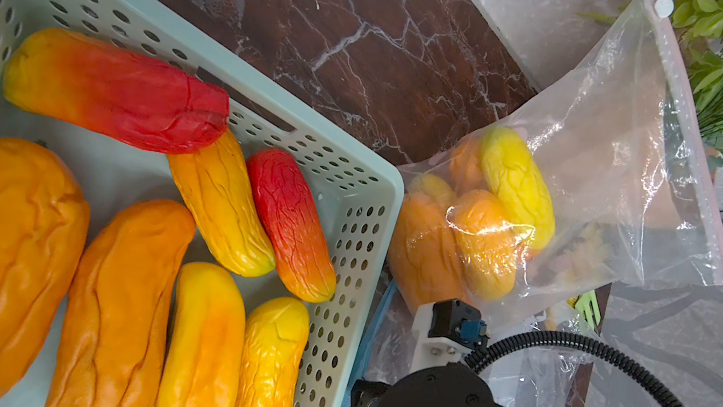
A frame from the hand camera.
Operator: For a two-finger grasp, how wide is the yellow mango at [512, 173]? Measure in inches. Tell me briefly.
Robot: To fit around the yellow mango at [512, 173], the fingers should spread 1.8 in.
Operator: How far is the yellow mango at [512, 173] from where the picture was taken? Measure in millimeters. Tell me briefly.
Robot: Seen from the camera, the yellow mango at [512, 173] lies at a depth of 321 mm.
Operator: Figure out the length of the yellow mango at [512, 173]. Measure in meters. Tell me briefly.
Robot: Taking its longest dimension, the yellow mango at [512, 173] measures about 0.113 m.
